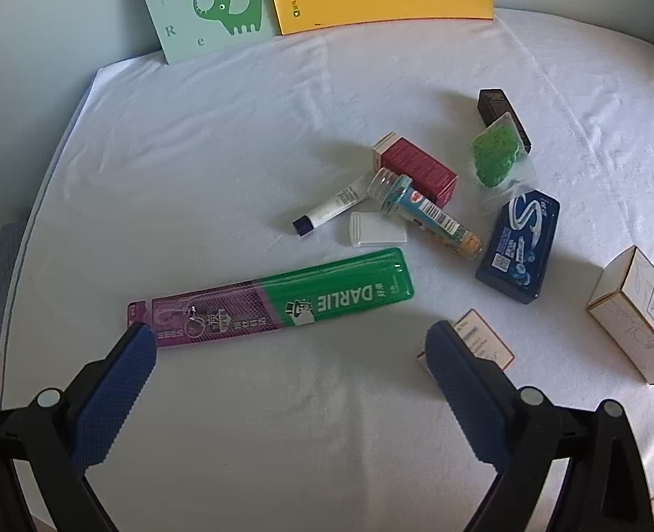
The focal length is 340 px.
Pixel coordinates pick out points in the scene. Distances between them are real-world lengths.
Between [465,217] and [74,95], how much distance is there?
71.2 centimetres

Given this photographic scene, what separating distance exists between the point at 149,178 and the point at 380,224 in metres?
0.234

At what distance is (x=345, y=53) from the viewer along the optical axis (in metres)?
0.363

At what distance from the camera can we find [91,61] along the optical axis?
1.386ft

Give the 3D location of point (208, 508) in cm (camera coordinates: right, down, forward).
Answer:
(-7.9, 17.9, 18.6)

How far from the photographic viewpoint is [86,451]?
0.059 m

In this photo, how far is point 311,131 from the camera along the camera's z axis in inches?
12.23

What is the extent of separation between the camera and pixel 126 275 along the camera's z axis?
0.854ft

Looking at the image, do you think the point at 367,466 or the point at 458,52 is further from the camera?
the point at 458,52

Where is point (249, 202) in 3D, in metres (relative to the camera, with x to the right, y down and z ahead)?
(-0.066, -0.055, 0.282)

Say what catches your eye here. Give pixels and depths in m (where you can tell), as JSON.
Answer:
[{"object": "black box", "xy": [500, 112], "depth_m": 0.265}, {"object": "blue gum box", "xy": [519, 252], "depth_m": 0.219}, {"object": "clear tube", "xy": [426, 216]}, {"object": "red box", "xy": [418, 167], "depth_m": 0.246}, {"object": "green packet", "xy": [497, 156], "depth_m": 0.242}, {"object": "small white tube", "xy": [333, 211], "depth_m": 0.261}]

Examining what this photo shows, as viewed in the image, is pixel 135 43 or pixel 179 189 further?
pixel 135 43

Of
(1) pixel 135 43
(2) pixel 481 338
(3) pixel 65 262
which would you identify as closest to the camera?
(2) pixel 481 338

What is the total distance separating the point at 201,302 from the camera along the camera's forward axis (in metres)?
0.242

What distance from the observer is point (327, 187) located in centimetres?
28.1

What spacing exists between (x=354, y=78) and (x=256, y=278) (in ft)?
0.835

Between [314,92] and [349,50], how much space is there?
0.322 ft

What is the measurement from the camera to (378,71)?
13.55 inches
